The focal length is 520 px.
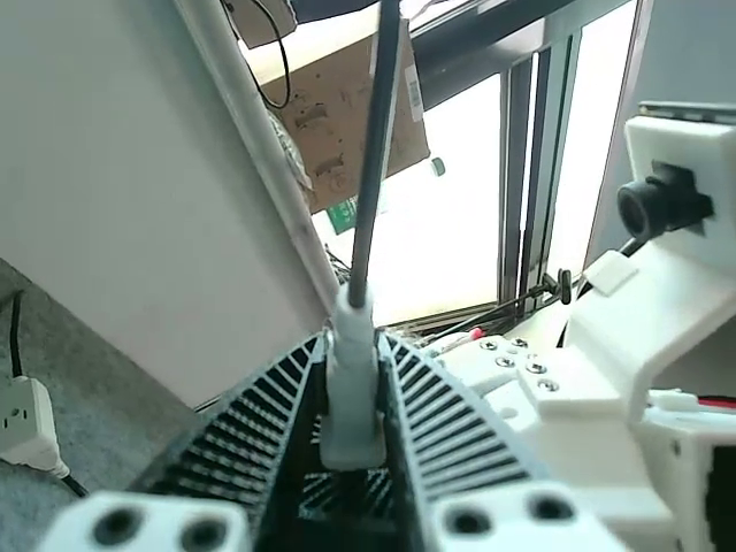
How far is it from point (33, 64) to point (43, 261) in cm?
19.6

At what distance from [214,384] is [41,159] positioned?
1.439ft

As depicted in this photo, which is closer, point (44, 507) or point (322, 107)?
point (44, 507)

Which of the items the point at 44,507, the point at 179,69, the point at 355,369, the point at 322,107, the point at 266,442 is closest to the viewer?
the point at 266,442

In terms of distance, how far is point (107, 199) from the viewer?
1.654 feet

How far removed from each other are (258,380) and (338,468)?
0.100 feet

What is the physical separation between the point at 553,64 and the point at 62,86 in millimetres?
1054

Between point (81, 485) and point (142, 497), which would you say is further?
point (81, 485)

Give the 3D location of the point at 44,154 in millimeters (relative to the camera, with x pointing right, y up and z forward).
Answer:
(-278, 105, 446)

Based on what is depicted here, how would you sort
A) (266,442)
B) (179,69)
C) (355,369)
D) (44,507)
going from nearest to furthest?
(266,442) < (355,369) < (44,507) < (179,69)

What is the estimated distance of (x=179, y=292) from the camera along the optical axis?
634mm

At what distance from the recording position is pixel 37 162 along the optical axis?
0.447 metres

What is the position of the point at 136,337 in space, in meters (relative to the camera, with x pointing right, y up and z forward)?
(-0.290, -0.075, 0.649)

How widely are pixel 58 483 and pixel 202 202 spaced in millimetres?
307

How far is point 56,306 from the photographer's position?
49.4cm

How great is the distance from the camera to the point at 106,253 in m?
0.544

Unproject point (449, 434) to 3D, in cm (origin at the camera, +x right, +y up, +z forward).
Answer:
(1.4, -2.8, 9.4)

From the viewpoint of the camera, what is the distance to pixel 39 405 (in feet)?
1.183

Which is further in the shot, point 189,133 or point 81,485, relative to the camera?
point 189,133

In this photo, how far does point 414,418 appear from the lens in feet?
0.324

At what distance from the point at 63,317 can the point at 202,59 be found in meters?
0.272

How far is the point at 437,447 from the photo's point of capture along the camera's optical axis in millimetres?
91

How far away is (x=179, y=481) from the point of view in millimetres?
84
